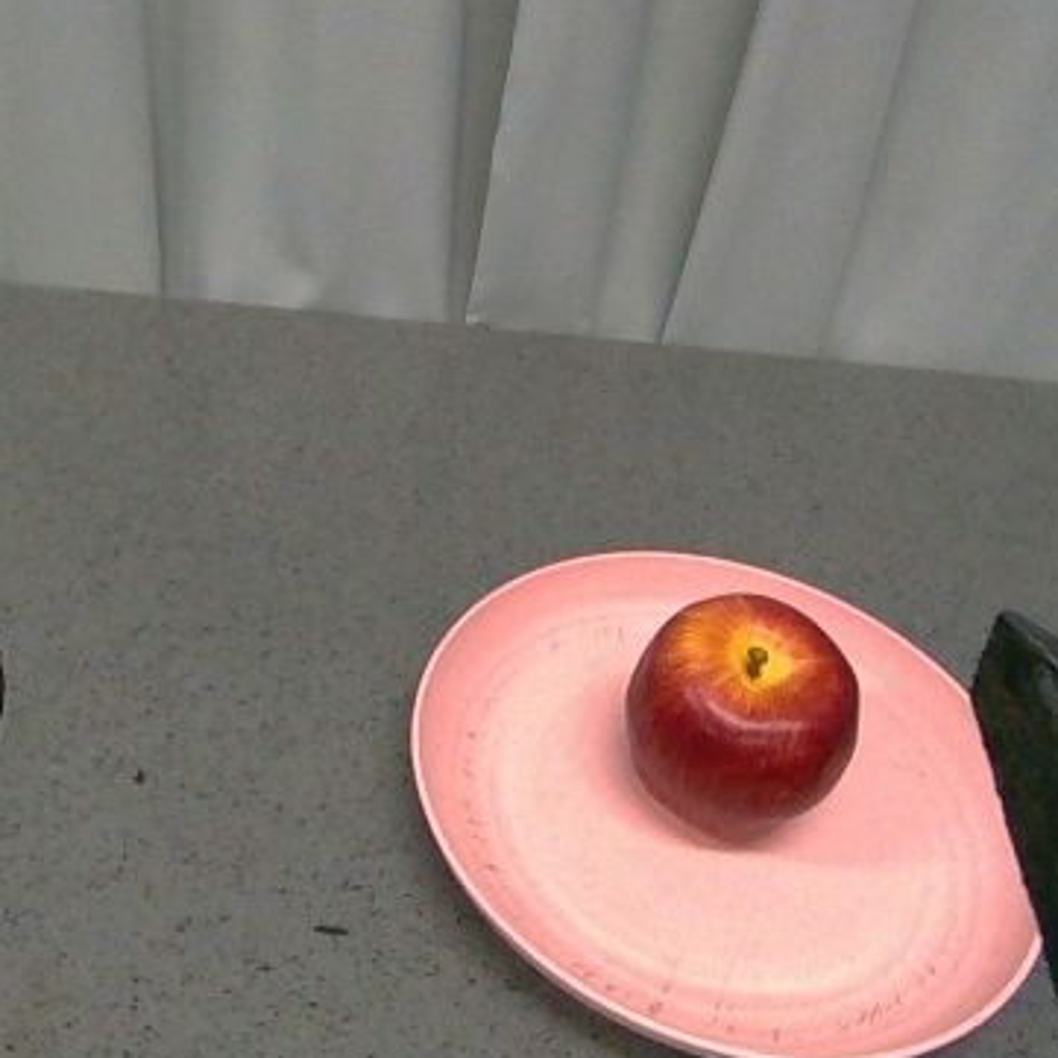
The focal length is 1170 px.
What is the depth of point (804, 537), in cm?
58.7
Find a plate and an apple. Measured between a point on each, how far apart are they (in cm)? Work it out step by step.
Plate: pixel (851, 942), depth ≈ 39.1 cm
Apple: pixel (740, 693), depth ≈ 39.3 cm
Gap across the image ≈ 9.2 cm
Depth gap = 39.3 − 39.1 = 0.2 cm
Total distance = √(gap across the image² + depth gap²) = √(9.2² + 0.2²) = 9.2 cm
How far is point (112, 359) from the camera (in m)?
0.69
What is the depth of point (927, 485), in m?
0.64
